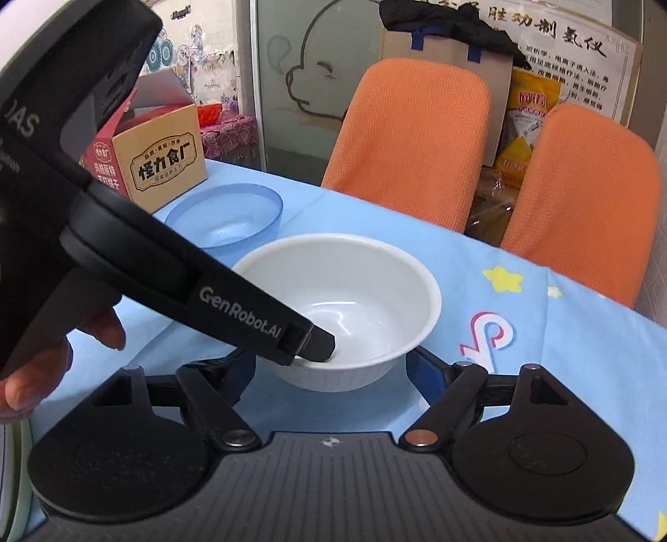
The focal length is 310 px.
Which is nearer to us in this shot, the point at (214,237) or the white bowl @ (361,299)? white bowl @ (361,299)
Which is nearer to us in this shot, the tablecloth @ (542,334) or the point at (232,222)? tablecloth @ (542,334)
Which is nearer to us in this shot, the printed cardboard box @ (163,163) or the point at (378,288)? point at (378,288)
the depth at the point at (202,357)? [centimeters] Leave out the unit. 19.3
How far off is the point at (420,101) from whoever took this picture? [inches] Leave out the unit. 24.2
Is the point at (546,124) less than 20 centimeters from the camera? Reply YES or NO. NO
